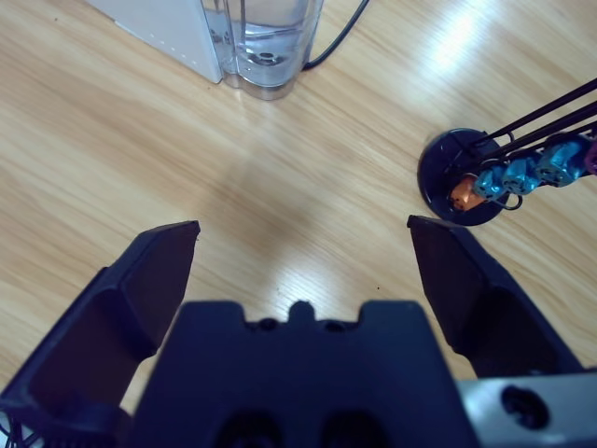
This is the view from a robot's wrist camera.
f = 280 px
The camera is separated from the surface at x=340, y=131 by 30cm.
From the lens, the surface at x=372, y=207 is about 31cm away.
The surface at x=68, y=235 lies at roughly 27cm from the camera.
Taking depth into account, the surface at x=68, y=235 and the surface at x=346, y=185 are 28cm apart.
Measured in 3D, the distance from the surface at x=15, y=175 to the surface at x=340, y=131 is 33cm.
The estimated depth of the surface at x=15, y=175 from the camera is 26cm.
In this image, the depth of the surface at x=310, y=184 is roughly 30cm.
